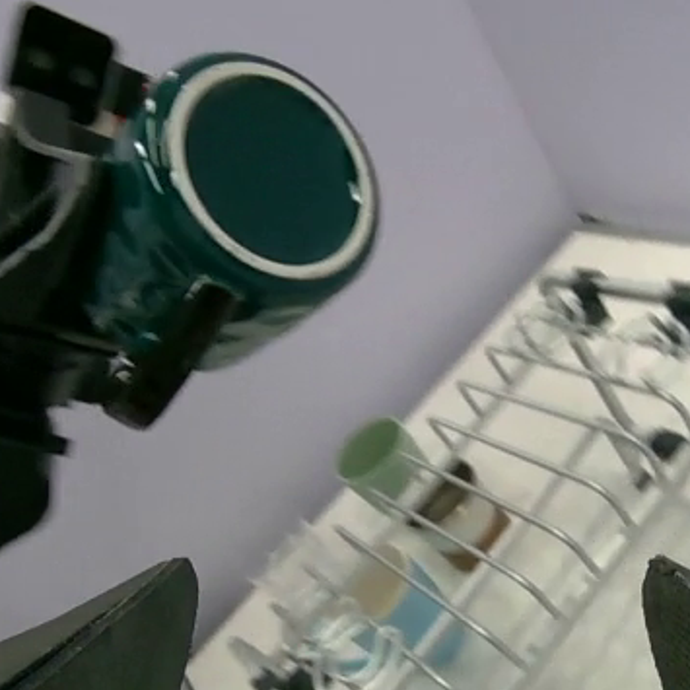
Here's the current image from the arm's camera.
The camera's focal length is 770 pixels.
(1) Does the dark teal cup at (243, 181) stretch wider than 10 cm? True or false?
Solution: False
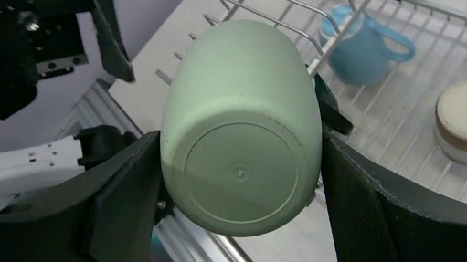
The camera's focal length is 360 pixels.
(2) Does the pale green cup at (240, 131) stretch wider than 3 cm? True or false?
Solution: True
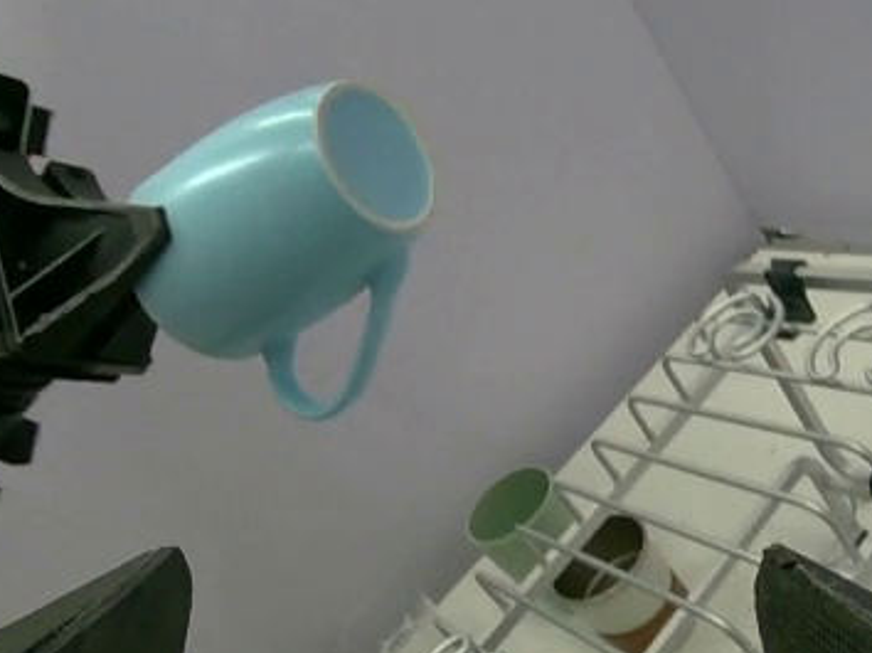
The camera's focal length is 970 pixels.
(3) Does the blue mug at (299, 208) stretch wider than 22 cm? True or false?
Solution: False
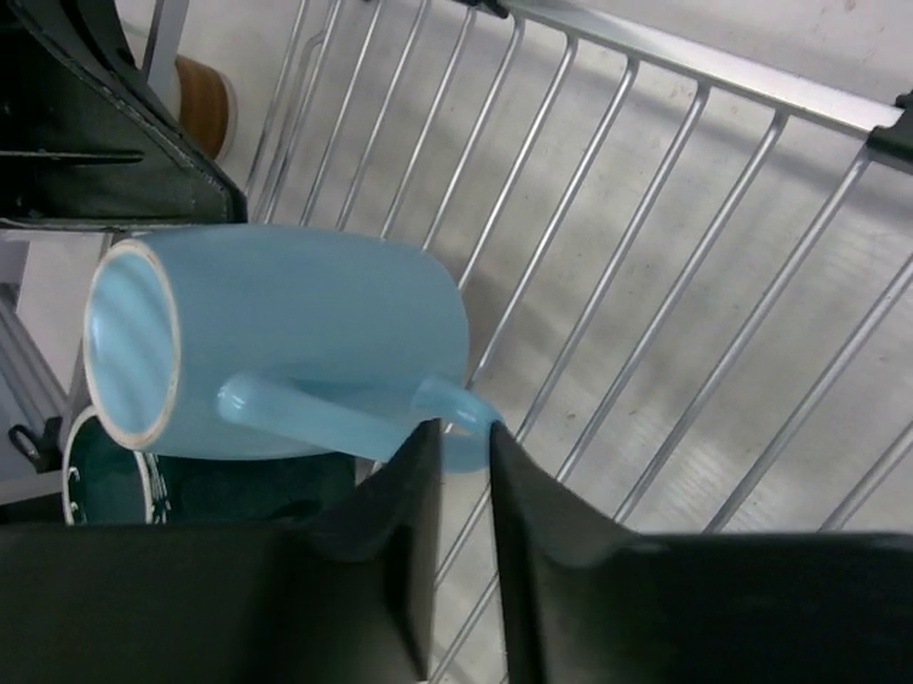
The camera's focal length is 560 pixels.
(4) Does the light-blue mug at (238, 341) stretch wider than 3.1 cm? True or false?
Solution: True
